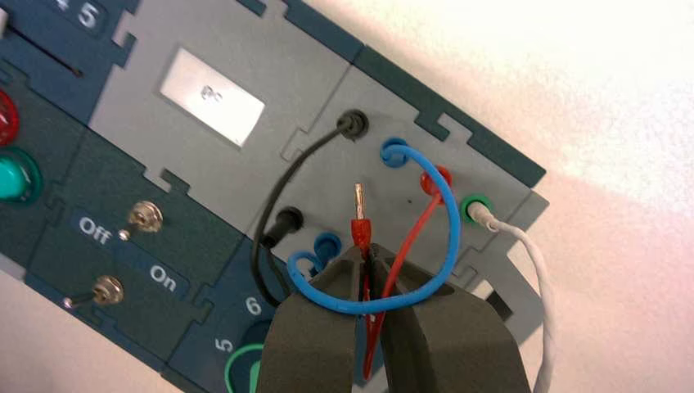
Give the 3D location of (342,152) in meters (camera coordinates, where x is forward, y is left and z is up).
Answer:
(0.164, 0.001, 0.020)

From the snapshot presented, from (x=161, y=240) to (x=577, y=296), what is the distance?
28.0cm

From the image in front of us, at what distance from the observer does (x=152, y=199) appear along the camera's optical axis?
0.594 ft

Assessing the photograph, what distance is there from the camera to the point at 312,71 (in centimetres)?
15.8

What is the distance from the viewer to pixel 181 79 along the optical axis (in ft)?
0.55

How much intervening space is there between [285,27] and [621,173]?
23.2 cm

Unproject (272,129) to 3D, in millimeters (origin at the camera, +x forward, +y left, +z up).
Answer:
(166, 35, 31)

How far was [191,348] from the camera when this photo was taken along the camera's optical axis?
0.650 ft

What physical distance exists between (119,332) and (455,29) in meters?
0.28

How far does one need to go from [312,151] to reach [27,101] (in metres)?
0.15

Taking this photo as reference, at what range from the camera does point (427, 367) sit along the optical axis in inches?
2.78

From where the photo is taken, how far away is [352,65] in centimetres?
15.5

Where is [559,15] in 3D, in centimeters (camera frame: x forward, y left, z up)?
(21.3, -13.2, 11.1)

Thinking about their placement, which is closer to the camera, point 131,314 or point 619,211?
point 131,314

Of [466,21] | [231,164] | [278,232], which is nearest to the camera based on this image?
[278,232]

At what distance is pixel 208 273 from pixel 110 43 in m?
0.12

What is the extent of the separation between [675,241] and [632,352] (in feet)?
0.29

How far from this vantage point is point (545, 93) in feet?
0.74

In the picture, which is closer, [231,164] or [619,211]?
[231,164]

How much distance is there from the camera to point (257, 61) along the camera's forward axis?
16.0cm

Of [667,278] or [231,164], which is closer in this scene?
[231,164]

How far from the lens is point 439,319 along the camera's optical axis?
0.252ft

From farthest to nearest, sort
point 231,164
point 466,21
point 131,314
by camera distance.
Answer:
1. point 466,21
2. point 131,314
3. point 231,164
